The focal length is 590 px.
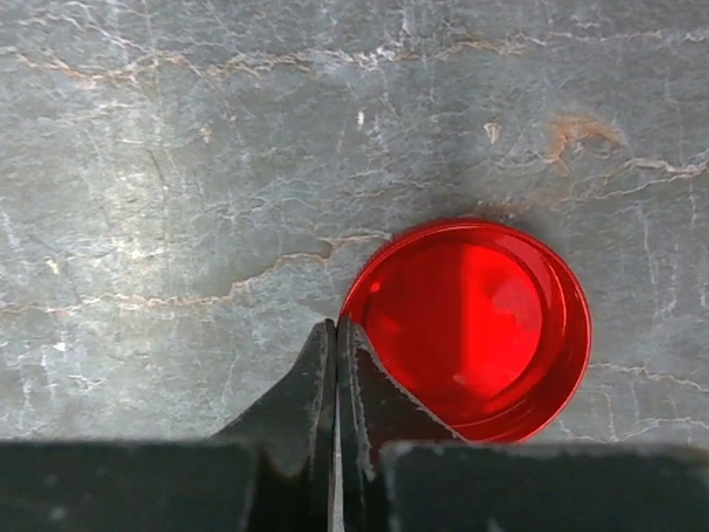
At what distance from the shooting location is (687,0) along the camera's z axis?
140mm

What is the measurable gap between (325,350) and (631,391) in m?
0.098

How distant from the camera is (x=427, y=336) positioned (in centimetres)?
16.0

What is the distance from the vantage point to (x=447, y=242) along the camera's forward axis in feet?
0.500

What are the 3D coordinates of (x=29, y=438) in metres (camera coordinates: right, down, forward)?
(-0.099, 0.052, 0.177)

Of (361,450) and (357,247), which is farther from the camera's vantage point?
(357,247)

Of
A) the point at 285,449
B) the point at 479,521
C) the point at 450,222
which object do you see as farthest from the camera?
the point at 450,222

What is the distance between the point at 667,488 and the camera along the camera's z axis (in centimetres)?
3.3

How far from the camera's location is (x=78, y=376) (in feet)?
0.560

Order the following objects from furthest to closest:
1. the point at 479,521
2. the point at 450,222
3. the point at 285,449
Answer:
the point at 450,222
the point at 285,449
the point at 479,521

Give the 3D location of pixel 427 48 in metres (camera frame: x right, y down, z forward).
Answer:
(0.018, -0.053, 0.144)

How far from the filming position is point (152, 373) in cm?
17.0

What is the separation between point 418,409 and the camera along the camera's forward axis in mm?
91

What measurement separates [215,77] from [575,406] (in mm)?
133

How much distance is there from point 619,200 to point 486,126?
40 millimetres

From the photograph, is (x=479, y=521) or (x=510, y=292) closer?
(x=479, y=521)

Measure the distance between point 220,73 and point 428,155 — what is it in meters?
0.056

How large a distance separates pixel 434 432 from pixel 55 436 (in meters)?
0.141

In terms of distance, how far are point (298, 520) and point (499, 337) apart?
0.119m

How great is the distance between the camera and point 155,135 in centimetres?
15.1

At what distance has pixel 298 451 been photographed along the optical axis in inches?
2.90

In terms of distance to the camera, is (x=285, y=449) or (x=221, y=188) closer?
(x=285, y=449)

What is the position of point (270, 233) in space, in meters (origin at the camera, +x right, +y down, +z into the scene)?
(-0.022, -0.009, 0.158)
